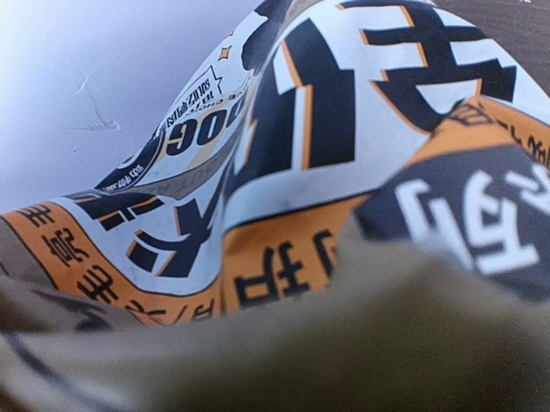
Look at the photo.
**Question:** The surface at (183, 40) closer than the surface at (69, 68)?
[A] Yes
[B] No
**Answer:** [B]

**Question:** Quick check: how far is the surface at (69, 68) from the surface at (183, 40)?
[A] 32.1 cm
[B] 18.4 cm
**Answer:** [B]

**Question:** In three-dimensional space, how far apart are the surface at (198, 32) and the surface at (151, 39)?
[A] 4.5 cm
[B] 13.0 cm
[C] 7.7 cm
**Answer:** [C]

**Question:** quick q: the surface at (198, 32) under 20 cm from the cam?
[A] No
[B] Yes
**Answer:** [A]

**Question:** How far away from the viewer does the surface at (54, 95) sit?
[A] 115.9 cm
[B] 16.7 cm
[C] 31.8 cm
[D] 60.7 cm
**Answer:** [C]

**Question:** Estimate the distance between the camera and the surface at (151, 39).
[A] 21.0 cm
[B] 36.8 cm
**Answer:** [B]

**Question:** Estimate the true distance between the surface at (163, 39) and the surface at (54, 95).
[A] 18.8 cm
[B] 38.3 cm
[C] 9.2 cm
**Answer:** [A]

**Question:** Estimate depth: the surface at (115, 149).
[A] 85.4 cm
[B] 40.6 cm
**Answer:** [B]

